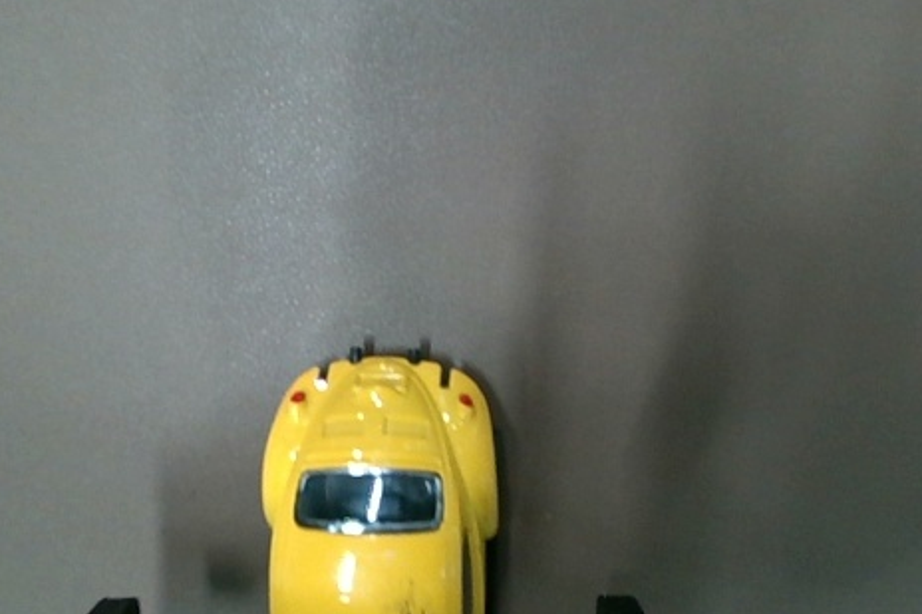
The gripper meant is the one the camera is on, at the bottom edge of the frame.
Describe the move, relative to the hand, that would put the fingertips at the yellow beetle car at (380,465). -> 4 millimetres to the right, 40 millimetres up and 28 millimetres back
